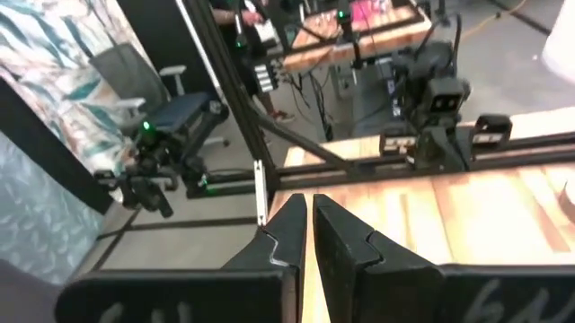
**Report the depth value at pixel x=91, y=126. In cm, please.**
Approximately 237.6 cm

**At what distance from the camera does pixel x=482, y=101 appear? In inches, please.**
Approximately 82.5 in

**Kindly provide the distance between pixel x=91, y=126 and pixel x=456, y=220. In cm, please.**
Approximately 268.3 cm

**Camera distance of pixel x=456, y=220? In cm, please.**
Approximately 54.4 cm

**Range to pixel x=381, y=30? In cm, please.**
Approximately 150.6 cm

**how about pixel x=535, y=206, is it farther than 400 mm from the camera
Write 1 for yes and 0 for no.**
1

